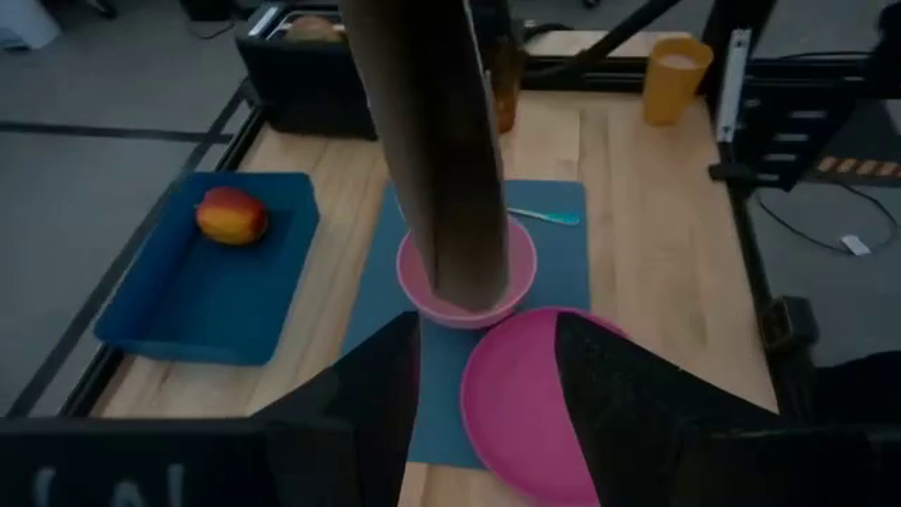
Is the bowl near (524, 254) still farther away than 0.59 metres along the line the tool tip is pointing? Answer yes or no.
No

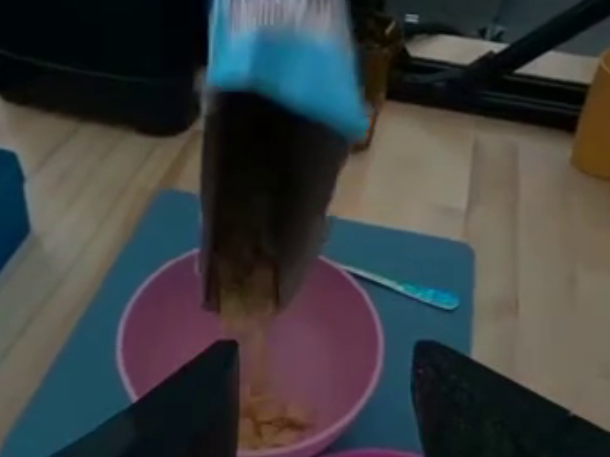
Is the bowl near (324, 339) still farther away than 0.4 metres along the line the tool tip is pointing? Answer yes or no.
No

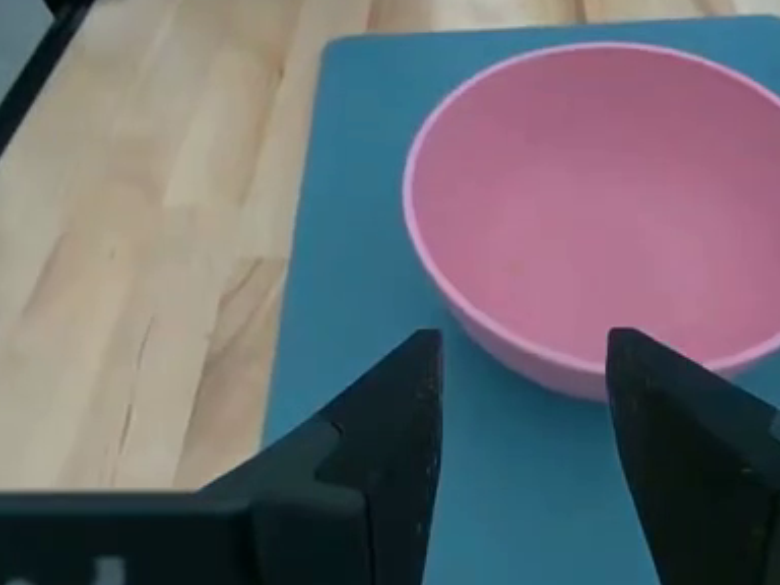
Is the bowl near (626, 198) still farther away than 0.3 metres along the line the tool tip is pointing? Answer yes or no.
No

